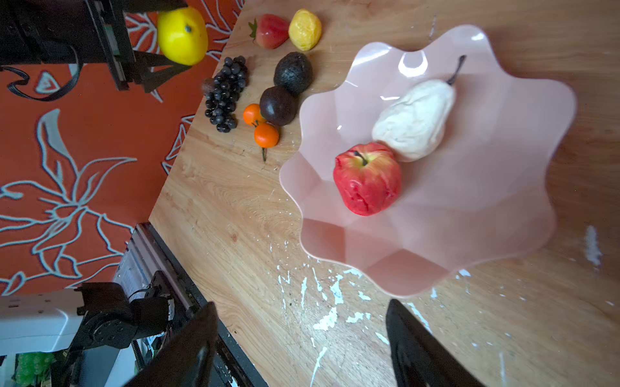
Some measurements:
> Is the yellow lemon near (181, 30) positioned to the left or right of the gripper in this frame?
left
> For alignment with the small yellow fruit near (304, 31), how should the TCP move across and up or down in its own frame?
right 0.9 cm, up 14.4 cm
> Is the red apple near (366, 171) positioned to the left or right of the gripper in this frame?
right
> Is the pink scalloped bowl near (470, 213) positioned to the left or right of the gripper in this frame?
right
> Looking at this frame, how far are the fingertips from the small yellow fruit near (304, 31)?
approx. 41.6 cm
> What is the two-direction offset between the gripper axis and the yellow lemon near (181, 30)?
left 15.0 cm, up 13.0 cm
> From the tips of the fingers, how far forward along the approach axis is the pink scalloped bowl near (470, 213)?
approx. 10.3 cm
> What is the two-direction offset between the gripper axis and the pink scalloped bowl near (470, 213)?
right 15.5 cm, down 2.2 cm
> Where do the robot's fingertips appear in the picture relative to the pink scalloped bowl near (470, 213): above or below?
below
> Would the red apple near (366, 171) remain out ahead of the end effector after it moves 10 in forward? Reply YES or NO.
NO
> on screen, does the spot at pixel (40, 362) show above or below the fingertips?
below
